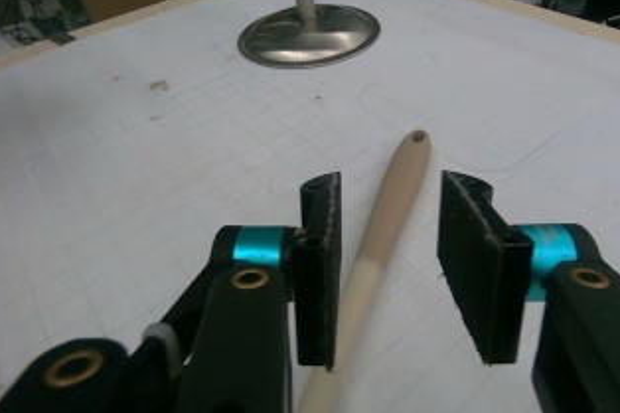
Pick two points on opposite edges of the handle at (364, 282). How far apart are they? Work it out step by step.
Physical span ≈ 1.6 cm
Opposite edges: (351, 277), (380, 288)
Span in the image = sqrt((380 - 351)^2 + (288 - 277)^2) = 31 px
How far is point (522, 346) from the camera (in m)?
0.19
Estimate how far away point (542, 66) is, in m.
0.36
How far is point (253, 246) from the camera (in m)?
0.08
